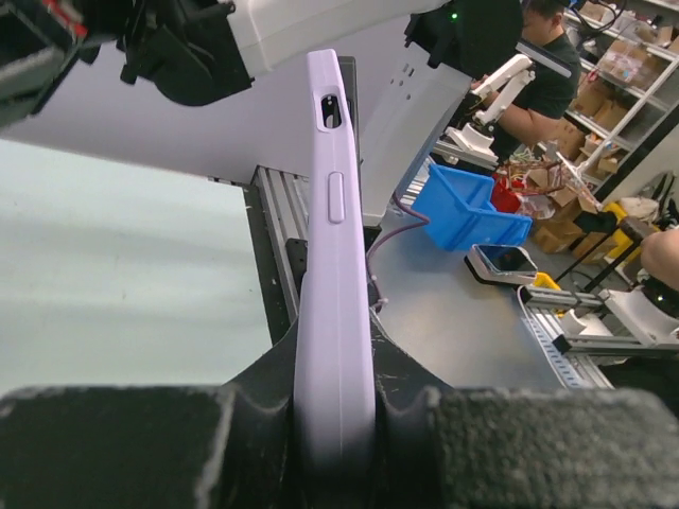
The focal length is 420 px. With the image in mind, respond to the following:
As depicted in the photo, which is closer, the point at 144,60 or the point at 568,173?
the point at 144,60

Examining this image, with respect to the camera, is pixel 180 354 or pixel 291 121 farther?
pixel 291 121

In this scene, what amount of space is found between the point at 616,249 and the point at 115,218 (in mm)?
3682

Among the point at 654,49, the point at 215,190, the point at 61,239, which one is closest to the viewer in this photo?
the point at 61,239

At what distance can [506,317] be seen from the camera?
0.771 m

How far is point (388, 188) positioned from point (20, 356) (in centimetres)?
38.8

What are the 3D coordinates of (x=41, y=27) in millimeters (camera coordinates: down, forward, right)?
(-103, 183, -134)

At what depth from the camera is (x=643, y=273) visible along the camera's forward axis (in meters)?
0.938

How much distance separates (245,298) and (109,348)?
16.9 cm

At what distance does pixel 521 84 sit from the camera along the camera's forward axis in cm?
136.9

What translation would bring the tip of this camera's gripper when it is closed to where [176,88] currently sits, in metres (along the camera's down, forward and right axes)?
(-0.135, 0.136, -0.114)

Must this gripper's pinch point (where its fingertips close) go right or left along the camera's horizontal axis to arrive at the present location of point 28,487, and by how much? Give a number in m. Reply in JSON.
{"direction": "left", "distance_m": 0.021}

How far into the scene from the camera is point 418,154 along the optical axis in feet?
1.432

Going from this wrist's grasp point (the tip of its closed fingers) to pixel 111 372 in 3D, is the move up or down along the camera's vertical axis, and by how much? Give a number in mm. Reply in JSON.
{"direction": "down", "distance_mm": 92}

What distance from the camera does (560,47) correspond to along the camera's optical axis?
1.396 meters

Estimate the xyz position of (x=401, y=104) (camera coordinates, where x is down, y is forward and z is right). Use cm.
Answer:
(-15.1, 40.6, 5.7)

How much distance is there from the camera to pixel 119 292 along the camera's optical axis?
460mm

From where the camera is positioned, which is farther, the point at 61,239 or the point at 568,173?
the point at 568,173

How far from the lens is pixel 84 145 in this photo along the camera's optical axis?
66.1 cm

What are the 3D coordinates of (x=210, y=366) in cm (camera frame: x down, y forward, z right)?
(11.6, 44.1, -14.2)

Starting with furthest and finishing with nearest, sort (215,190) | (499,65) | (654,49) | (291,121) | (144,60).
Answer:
(654,49) > (291,121) > (215,190) > (499,65) > (144,60)

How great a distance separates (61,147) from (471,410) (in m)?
0.791

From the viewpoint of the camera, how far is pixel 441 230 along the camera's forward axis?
84.8 cm

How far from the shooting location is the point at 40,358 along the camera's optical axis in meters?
0.373

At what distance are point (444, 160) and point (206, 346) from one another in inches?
45.17

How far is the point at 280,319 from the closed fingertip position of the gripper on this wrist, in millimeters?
397

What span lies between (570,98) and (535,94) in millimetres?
124
